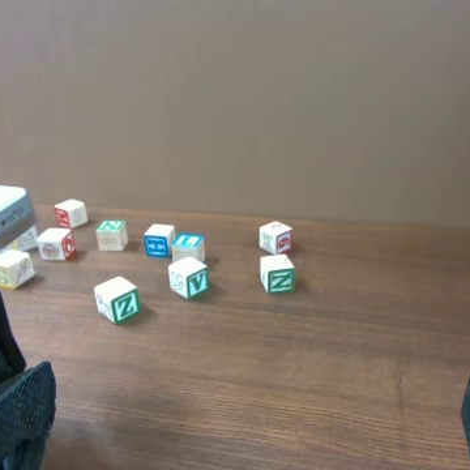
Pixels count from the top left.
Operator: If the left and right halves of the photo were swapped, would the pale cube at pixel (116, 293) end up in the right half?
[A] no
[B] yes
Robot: [B] yes
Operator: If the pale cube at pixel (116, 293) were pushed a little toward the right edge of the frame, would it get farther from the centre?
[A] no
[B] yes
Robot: [A] no
